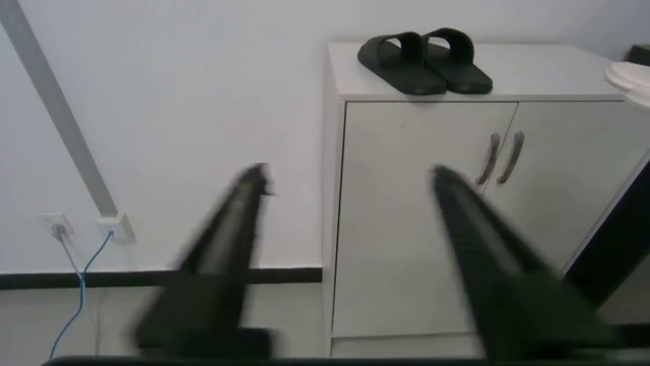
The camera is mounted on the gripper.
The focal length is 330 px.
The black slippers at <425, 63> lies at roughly 42cm from the camera.
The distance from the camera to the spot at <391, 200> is 46cm.
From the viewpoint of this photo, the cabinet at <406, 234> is 50cm away.
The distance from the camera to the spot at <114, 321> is 80cm.
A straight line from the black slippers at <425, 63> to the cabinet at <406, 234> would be 24cm long.
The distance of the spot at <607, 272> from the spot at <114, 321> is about 108cm.
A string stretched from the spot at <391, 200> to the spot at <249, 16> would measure 36cm.
